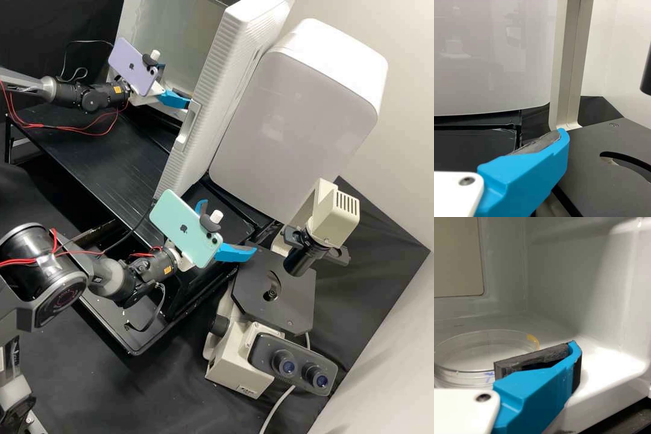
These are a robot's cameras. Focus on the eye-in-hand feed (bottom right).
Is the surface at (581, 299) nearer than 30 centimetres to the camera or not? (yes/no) Yes.
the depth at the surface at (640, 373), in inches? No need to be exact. 7 inches or so.
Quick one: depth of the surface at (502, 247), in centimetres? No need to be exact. 36 centimetres.
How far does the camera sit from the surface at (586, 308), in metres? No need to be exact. About 0.25 metres.
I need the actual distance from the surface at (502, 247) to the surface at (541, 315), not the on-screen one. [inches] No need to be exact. I get 5 inches.
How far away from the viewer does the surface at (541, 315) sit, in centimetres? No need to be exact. Somewhere near 36 centimetres.
